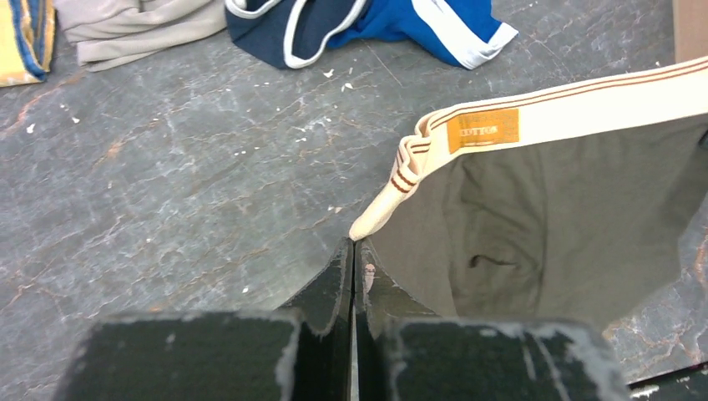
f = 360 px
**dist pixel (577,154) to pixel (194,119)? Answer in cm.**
My estimate is 34.3 centimetres.

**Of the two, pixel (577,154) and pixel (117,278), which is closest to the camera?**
pixel (577,154)

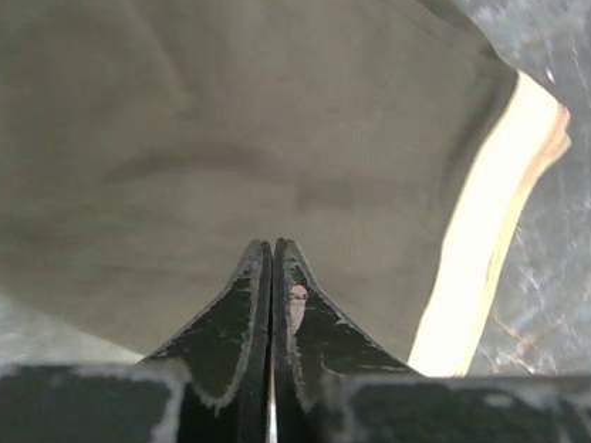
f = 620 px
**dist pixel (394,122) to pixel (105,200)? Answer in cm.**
My estimate is 11.3 centimetres.

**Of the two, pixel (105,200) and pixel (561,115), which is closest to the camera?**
pixel (105,200)

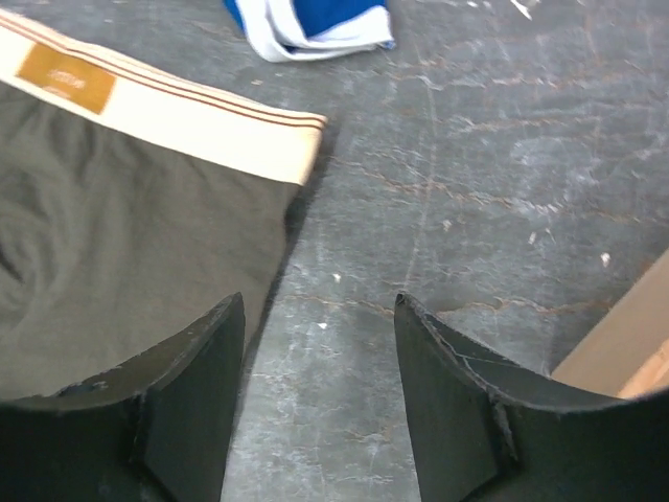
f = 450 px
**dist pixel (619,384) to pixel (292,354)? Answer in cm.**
My estimate is 13.4 centimetres.

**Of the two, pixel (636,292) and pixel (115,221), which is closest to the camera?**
pixel (636,292)

